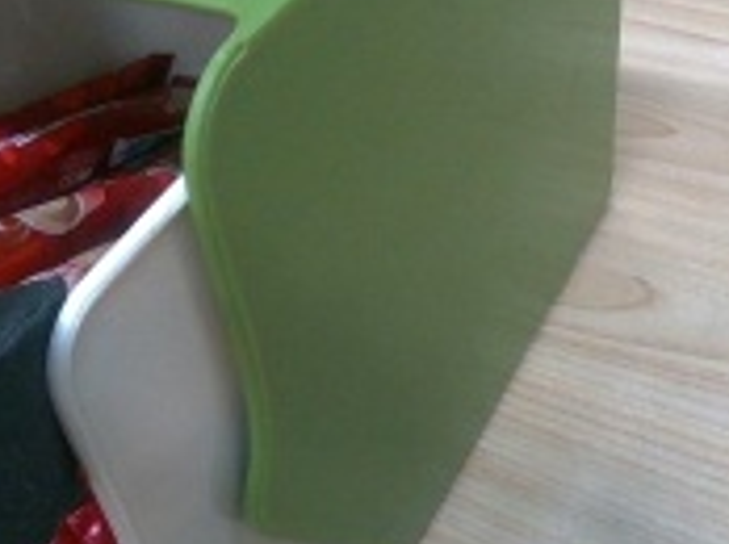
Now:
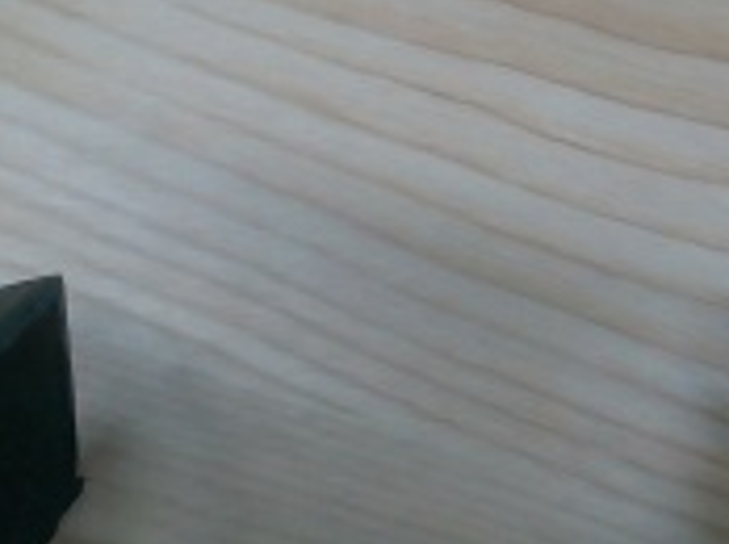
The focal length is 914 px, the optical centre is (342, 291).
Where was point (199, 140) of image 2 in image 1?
out of view
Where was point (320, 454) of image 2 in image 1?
out of view
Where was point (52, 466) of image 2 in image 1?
on the gripper
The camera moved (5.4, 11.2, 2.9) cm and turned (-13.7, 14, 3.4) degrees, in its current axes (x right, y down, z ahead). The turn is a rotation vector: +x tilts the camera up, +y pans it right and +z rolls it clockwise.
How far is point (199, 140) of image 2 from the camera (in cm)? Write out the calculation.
Match in image 1: out of view, so can't triangulate
Depth ≈ 12.4 cm
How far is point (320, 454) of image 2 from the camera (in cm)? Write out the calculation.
Match in image 1: out of view, so can't triangulate
Depth ≈ 10.4 cm
